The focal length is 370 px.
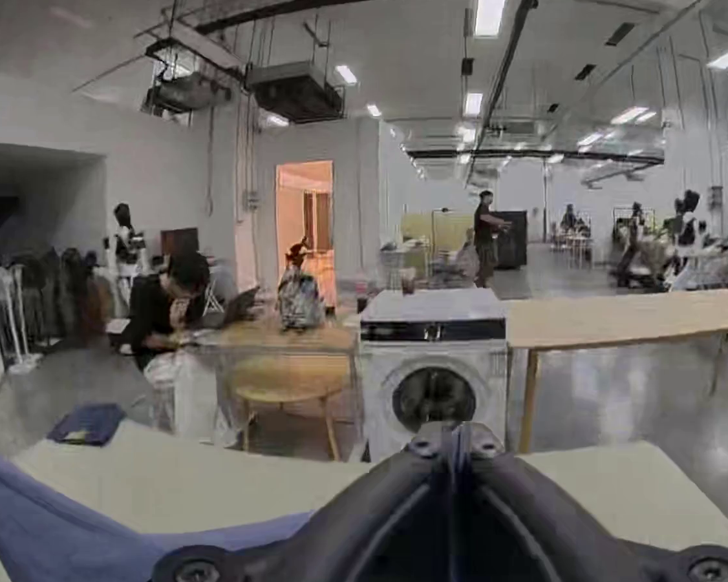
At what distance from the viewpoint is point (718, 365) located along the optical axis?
1.708m

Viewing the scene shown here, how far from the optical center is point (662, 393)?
2.002m

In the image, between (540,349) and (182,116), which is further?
(182,116)

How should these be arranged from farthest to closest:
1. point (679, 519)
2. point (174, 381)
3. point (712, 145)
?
1. point (712, 145)
2. point (174, 381)
3. point (679, 519)

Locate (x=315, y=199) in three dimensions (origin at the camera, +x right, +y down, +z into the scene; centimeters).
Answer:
(-96.9, -171.7, 687.9)

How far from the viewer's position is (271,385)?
1.858 meters

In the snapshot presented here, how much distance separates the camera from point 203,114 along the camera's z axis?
5979 millimetres

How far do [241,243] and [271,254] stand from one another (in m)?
0.657

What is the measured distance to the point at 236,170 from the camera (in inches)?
241.71

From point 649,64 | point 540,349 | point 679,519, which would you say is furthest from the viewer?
point 649,64

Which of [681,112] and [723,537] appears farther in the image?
[681,112]

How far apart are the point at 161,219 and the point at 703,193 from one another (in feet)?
29.466

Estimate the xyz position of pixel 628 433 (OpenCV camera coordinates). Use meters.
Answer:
(1.539, 0.915, 1.721)

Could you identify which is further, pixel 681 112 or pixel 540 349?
pixel 681 112

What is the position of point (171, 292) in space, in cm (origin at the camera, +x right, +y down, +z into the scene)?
(-101.1, 2.3, 178.9)

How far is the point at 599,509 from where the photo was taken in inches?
24.40

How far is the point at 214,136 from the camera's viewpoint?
19.835 feet

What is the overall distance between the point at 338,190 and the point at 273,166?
1387mm

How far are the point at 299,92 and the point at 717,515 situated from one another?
241.42 inches

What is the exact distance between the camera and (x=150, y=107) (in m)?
5.128

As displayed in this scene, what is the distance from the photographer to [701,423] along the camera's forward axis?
151.6 centimetres

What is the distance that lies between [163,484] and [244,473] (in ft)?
0.802

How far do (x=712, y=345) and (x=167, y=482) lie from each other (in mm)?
4262
